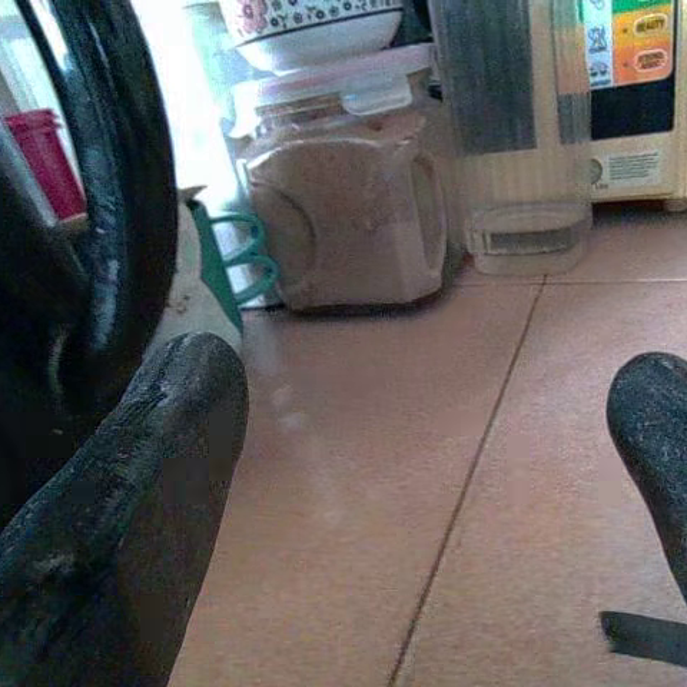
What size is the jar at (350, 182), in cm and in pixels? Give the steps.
Real span ≈ 13.3 cm
Opposite edges: (324, 67), (378, 303)
Apparent span = √((378 - 324)² + (303 - 67)²) = 242 px
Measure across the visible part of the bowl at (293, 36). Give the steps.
Real span ≈ 8.6 cm
Opposite edges: (234, 36), (392, 36)
Apparent span = 392 - 234 = 158 px
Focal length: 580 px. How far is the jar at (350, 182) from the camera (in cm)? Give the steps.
Distance from the camera = focal length · real span / apparent span = 580 · 13.3 / 242 = 31.9 cm
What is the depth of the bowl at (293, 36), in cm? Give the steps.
Distance from the camera = focal length · real span / apparent span = 580 · 8.6 / 158 = 31.6 cm
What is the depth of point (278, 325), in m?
0.379
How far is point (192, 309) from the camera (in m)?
0.298
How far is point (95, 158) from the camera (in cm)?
15.0
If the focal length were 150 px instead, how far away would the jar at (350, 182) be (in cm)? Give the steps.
Distance from the camera = focal length · real span / apparent span = 150 · 13.3 / 242 = 8.2 cm
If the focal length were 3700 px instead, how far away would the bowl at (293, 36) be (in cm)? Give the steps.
Distance from the camera = focal length · real span / apparent span = 3700 · 8.6 / 158 = 201.4 cm
